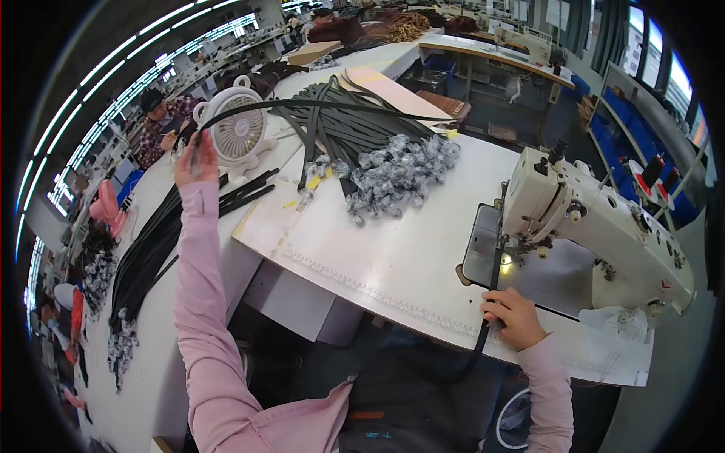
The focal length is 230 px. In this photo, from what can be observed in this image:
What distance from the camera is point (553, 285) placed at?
1.201 feet

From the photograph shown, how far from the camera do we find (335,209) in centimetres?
49.0

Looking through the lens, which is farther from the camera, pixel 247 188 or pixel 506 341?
pixel 247 188

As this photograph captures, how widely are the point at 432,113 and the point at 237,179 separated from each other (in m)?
0.628

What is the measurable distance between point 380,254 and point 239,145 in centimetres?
47.9

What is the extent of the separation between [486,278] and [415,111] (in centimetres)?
54.3

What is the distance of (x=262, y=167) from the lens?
0.611 meters

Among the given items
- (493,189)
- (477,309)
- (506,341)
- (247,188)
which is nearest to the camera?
(506,341)

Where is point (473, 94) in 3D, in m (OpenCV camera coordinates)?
(0.957, -1.335, 1.705)

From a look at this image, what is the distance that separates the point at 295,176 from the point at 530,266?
58.3 centimetres

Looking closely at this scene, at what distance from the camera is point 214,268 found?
0.287 meters

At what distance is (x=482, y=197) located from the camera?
1.529ft

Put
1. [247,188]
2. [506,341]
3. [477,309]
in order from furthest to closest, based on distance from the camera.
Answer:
1. [247,188]
2. [477,309]
3. [506,341]

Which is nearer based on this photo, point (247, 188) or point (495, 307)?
point (495, 307)

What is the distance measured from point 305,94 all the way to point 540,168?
881 mm

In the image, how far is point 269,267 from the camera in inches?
28.47

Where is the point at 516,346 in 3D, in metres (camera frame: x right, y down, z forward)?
(0.240, 0.182, 0.295)

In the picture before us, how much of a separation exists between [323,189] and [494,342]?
1.555 feet

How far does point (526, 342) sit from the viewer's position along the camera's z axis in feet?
0.920

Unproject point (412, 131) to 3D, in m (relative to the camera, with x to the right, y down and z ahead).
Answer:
(0.099, -0.254, 0.512)

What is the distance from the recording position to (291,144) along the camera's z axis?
636 millimetres

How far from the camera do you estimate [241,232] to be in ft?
1.616

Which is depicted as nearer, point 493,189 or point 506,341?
point 506,341
